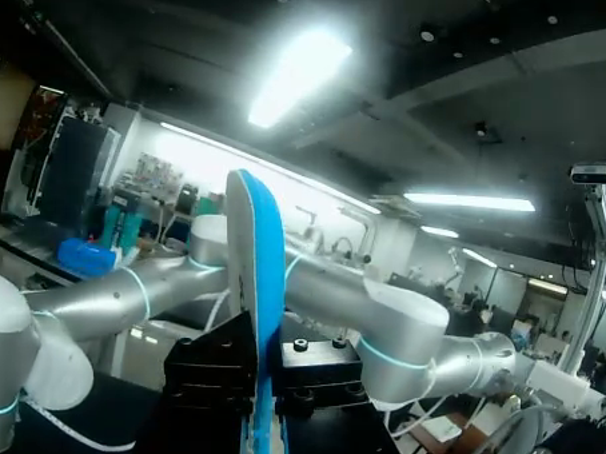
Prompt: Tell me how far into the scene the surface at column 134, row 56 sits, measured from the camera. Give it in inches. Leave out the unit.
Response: 128.5

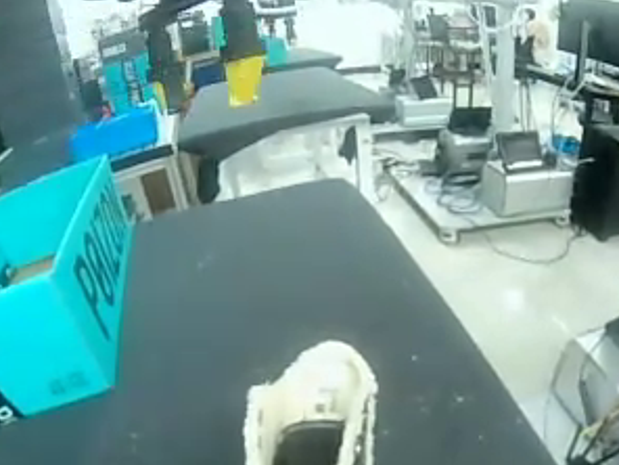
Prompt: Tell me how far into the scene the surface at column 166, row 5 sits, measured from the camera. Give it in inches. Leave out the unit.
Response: 12.1

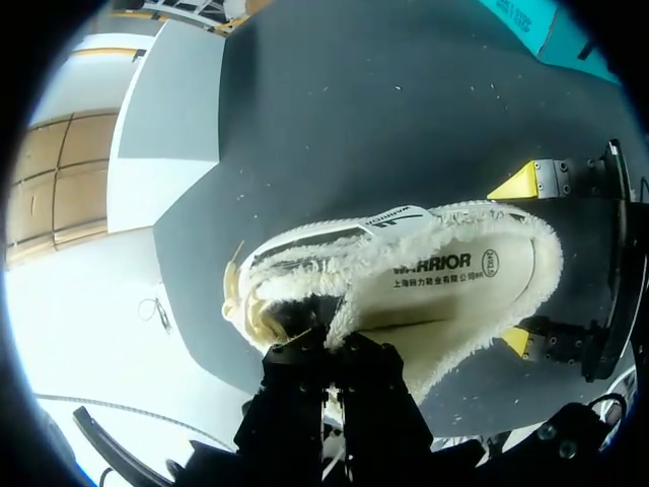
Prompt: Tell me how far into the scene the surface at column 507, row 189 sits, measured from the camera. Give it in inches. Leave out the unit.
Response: 3.4

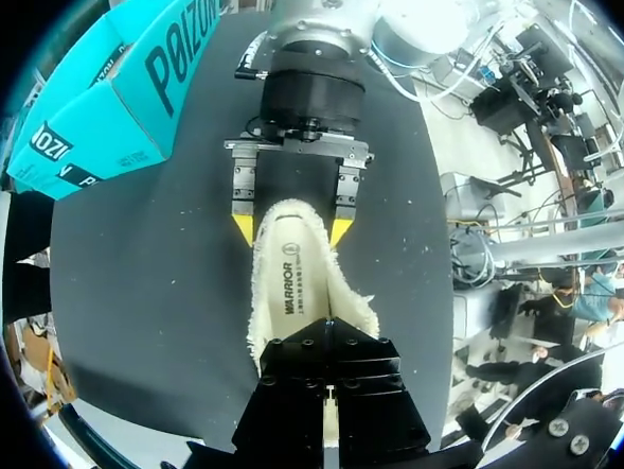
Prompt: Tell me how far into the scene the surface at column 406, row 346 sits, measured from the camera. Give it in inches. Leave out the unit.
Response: 10.0

